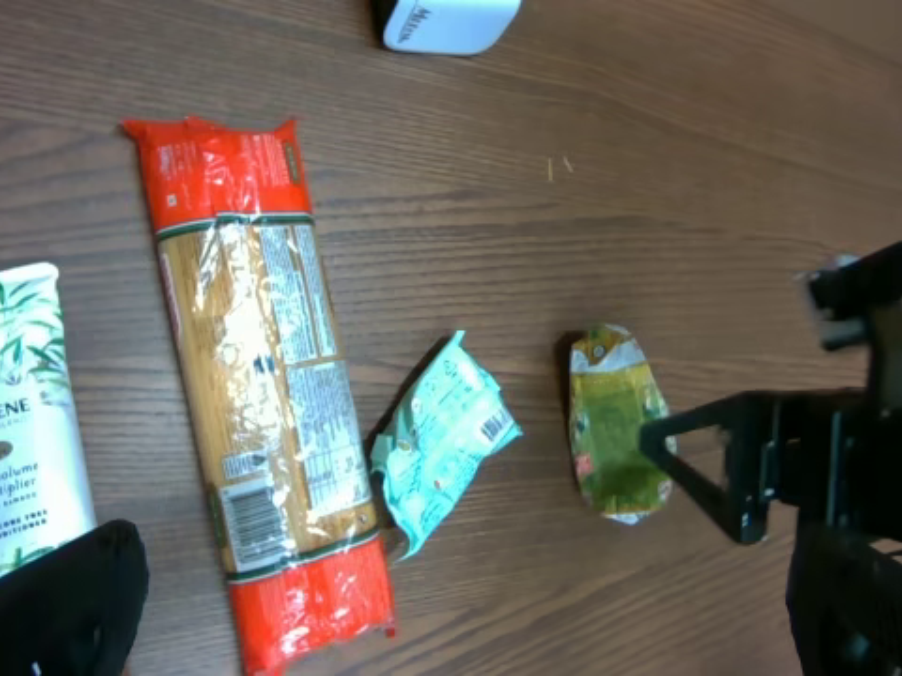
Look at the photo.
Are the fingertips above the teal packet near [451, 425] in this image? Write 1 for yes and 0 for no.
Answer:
0.
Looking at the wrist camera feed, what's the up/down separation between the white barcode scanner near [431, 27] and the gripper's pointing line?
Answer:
Should be 8.1 centimetres up.
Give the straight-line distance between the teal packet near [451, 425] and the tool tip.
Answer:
Around 28.1 centimetres to the teal packet near [451, 425].
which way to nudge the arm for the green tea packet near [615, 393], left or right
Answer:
That's right.
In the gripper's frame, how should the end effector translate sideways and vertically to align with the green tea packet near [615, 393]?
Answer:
Go 10.6 centimetres to the right and 14.0 centimetres down.
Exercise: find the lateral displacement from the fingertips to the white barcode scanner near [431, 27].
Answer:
Approximately 1.7 centimetres to the left.
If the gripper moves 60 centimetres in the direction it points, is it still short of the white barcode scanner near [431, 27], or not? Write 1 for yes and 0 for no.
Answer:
0
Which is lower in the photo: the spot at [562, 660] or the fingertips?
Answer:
In the photo, the spot at [562, 660] appears lower than the fingertips.
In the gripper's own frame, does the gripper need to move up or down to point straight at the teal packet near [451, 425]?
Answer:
To aim directly at the teal packet near [451, 425], the end effector must shift, in its own frame, down.
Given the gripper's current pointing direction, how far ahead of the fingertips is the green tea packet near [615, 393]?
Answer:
28.0 centimetres along the approach axis.
